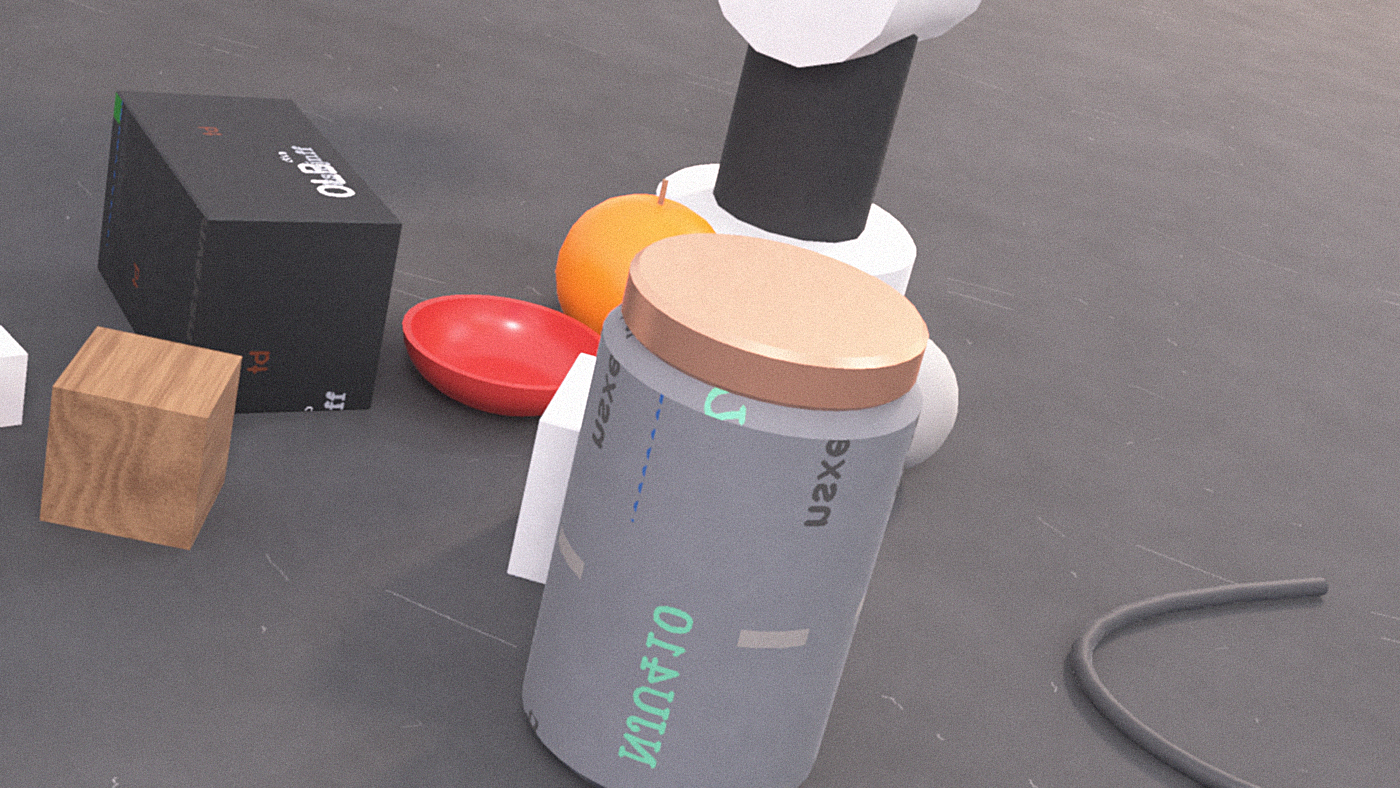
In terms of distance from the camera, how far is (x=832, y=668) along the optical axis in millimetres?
532

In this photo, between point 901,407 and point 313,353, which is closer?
point 901,407

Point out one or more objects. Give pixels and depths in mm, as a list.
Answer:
- bowl (495, 350): 767 mm
- jar (722, 514): 491 mm

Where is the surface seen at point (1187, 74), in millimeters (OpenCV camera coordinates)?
(377, -247, 1525)

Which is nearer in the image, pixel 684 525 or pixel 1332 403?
pixel 684 525

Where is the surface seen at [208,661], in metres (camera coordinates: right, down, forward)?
(-0.137, 0.075, 0.550)

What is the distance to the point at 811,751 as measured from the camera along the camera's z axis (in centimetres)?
54.7

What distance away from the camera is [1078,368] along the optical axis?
90.5cm

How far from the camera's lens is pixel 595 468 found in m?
0.51

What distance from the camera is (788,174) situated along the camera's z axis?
2.821 ft

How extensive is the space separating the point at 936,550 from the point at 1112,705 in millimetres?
104

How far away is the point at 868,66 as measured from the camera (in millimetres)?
842

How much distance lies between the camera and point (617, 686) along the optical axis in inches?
20.38

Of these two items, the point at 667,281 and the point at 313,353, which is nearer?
the point at 667,281

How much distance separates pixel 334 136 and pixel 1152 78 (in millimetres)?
745

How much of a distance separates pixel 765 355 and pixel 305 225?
0.24 meters

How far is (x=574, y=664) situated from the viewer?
526mm

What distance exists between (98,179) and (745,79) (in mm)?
283
